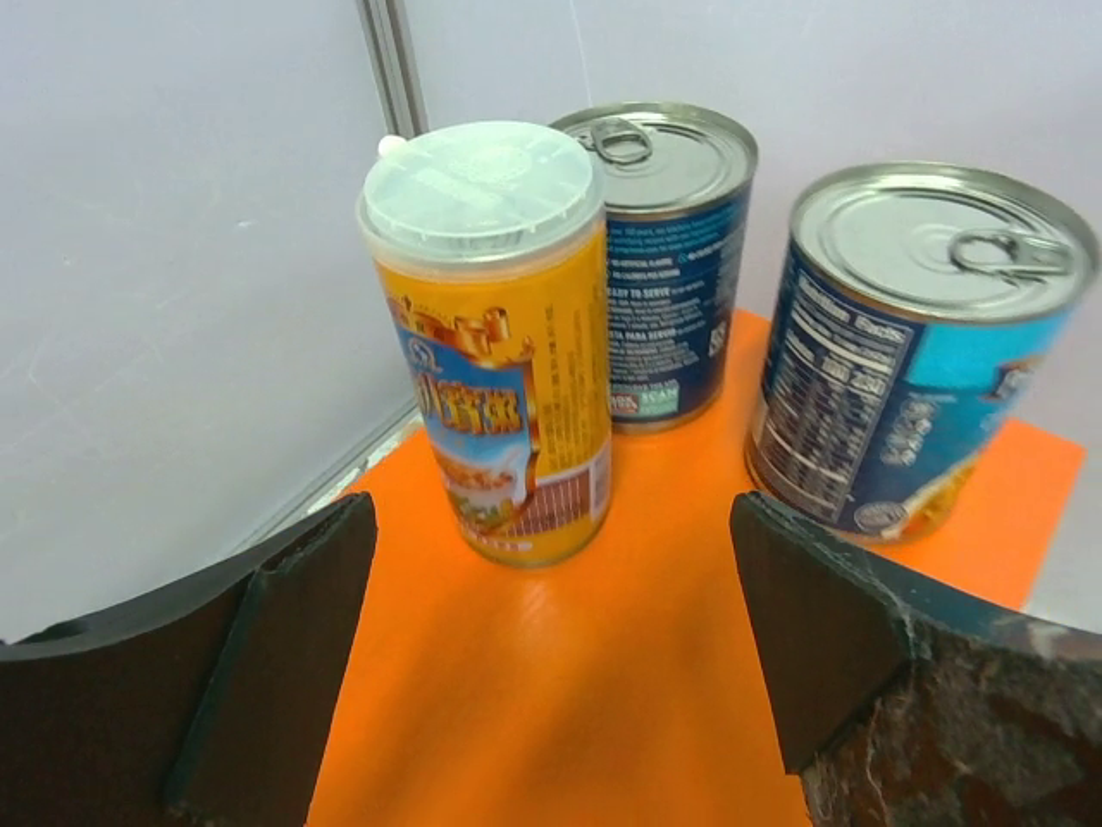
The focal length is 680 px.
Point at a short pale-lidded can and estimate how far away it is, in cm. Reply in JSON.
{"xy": [935, 276], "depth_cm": 18.7}
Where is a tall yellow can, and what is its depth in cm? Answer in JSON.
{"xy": [479, 214], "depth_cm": 15.8}
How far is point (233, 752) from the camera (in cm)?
8.6
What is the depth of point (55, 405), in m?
0.53
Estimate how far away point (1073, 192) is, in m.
0.37
